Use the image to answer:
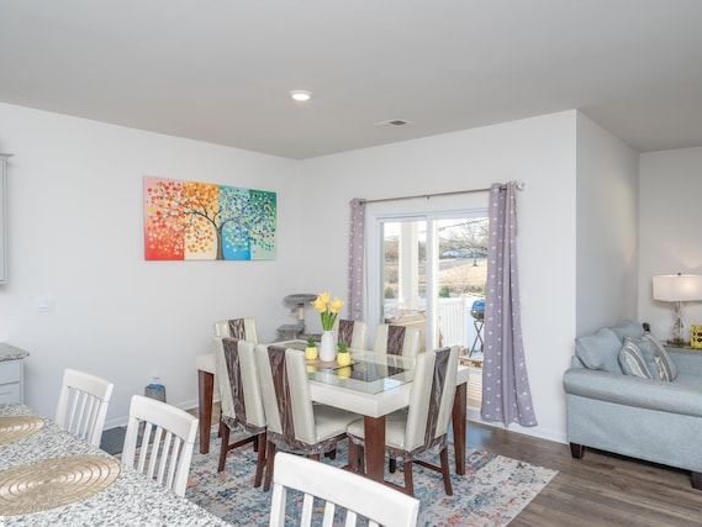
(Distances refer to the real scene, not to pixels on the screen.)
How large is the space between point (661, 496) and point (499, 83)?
9.39ft

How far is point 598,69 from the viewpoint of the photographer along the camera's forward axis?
10.5 feet

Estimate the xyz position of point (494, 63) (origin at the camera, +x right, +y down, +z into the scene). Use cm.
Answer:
(87, -122, 309)

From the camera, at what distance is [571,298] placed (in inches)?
160

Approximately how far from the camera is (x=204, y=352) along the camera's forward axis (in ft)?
17.1

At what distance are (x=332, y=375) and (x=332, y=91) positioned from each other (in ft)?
6.44

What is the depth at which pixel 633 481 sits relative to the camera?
132 inches

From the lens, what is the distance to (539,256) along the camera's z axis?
4.25 metres

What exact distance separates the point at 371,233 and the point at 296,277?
1201 mm

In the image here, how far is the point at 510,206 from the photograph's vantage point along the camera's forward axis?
4.29 meters

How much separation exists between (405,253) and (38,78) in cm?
344

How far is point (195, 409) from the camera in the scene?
5064mm

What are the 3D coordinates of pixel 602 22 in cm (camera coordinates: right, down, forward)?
(127, -122, 254)

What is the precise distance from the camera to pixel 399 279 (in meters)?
5.40

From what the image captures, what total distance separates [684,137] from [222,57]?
4588 millimetres

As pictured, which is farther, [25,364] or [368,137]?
[368,137]

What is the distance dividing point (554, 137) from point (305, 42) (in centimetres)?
236

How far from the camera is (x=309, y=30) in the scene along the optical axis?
2647mm

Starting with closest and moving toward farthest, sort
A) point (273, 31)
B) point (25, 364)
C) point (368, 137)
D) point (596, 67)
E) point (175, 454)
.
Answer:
point (175, 454) → point (273, 31) → point (596, 67) → point (25, 364) → point (368, 137)

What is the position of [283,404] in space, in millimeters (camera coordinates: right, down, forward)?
(-399, 828, 3013)

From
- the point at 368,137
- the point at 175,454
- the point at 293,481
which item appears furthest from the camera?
the point at 368,137

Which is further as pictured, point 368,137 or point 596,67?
point 368,137

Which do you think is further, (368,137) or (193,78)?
(368,137)
